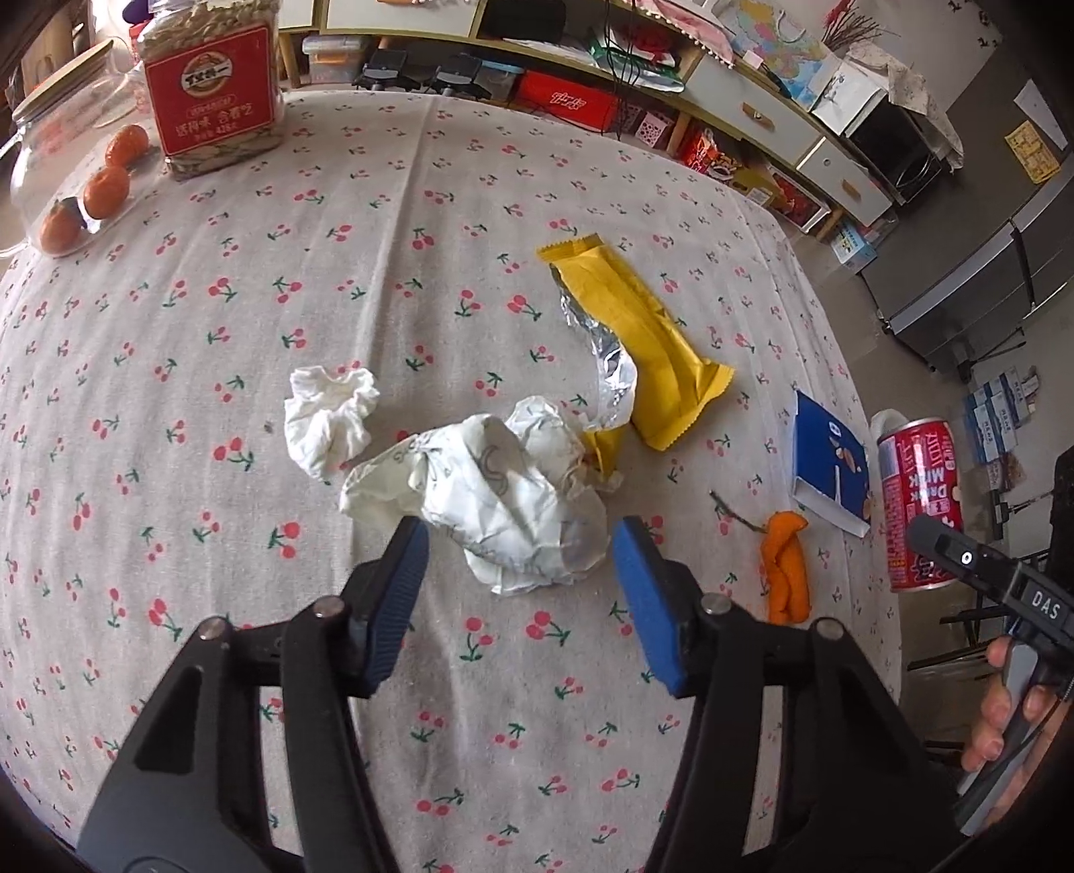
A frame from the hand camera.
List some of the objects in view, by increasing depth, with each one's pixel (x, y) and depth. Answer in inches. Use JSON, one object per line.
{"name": "crumpled white tissue", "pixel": [515, 493], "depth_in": 4.7}
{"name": "crumpled white tissue", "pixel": [325, 428], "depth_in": 5.1}
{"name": "orange peel", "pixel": [782, 552], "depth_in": 7.0}
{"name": "yellow snack wrapper", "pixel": [674, 385], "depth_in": 7.7}
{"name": "blue box", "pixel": [830, 479], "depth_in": 7.9}
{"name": "red box", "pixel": [594, 109], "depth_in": 35.0}
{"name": "blue box", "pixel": [851, 250], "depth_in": 45.7}

